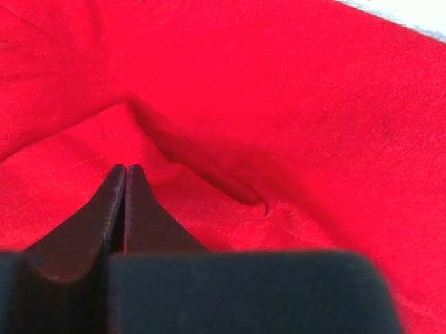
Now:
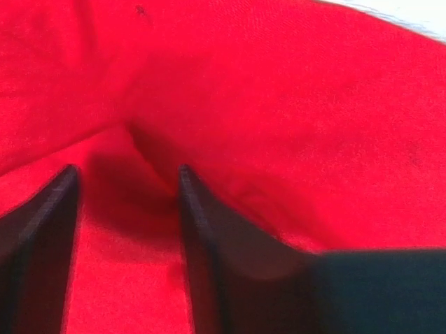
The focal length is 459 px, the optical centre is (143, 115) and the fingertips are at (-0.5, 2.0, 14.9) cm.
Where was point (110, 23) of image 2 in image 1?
[115, 12]
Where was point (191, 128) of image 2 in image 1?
[188, 106]
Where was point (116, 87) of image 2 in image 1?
[120, 69]
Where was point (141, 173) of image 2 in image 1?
[144, 147]
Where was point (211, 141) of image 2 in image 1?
[205, 118]
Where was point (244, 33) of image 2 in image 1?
[233, 20]
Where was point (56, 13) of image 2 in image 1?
[68, 3]
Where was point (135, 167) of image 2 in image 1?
[138, 142]
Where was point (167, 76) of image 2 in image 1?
[167, 59]
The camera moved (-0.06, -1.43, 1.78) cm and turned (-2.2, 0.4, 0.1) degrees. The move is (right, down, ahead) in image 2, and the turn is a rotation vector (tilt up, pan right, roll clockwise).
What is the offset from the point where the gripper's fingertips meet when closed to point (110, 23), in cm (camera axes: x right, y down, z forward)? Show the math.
Same point in image 1: (115, 12)
Lens distortion: small
Corrected for the turn = (115, 12) rotated by (2.2, -0.4, -0.1) degrees = (111, -7)
Disparity in y = -7 - 23 = -30 px
Pixels from centre = -7 - 115 = -122 px
Depth = (focal length * move down - pixels from centre * move ahead) / disparity = (459 * (-1.43) - (-122) * 1.78) / (-30) = (-656.37 - (-217.16)) / (-30) = -439.21 / (-30) = 14.6 cm
Right of the camera = (x - centre x) * depth / focal length = (110 - 143) * 14.6 / 459 = -1.0 cm
Down from the camera = (y - centre y) * depth / focal length = (23 - 115) * 14.6 / 459 = -2.9 cm
From the fingertips = (right, down, depth) - fingertips = (-1.0, -2.9, 14.6) - (-0.5, 2.0, 14.9) = (-0.5, -4.9, -0.3) cm
Between the fingers? no
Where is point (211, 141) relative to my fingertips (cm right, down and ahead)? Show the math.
Same point in image 1: (205, 118)
Lens distortion: small
Corrected for the turn = (205, 118) rotated by (2.2, -0.4, -0.1) degrees = (202, 100)
Disparity in y = 100 - 141 = -41 px
Pixels from centre = 100 - 115 = -15 px
Depth = (focal length * move down - pixels from centre * move ahead) / disparity = (459 * (-1.43) - (-15) * 1.78) / (-41) = (-656.37 - (-26.7)) / (-41) = -629.67 / (-41) = 15.4 cm
Right of the camera = (x - centre x) * depth / focal length = (211 - 143) * 15.4 / 459 = 2.3 cm
Down from the camera = (y - centre y) * depth / focal length = (141 - 115) * 15.4 / 459 = 0.9 cm
From the fingertips = (right, down, depth) - fingertips = (2.3, 0.9, 15.4) - (-0.5, 2.0, 14.9) = (2.8, -1.1, 0.5) cm
Between the fingers? maybe
